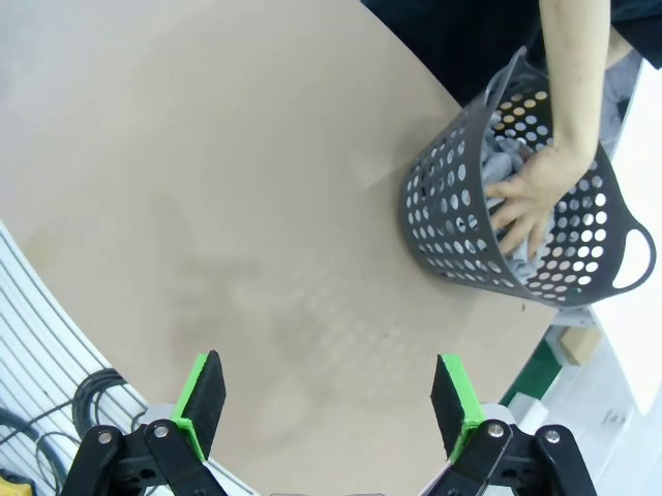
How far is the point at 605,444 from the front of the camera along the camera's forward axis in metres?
1.196

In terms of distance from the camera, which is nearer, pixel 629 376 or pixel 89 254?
pixel 89 254

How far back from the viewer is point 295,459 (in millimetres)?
426

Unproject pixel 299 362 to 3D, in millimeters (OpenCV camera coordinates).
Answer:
(-38, 124, 435)

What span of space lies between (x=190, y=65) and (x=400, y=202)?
1.065 ft

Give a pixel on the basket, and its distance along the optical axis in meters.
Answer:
(454, 208), 0.339 meters

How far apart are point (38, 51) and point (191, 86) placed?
10.04 inches

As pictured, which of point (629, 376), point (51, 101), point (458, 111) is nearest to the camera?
point (51, 101)

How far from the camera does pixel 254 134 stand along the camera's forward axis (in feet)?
1.425

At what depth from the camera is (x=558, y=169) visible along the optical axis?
34.1cm

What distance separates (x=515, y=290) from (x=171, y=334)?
366 mm

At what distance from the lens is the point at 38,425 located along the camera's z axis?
0.435 meters

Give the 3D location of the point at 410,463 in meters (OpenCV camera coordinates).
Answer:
(0.112, 0.292, 0.472)

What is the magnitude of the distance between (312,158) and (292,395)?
0.953 feet

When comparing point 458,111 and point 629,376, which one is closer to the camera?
point 458,111

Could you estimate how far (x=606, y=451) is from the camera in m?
1.174

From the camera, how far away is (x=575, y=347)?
51.77 inches

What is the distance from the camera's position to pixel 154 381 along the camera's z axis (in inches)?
15.08
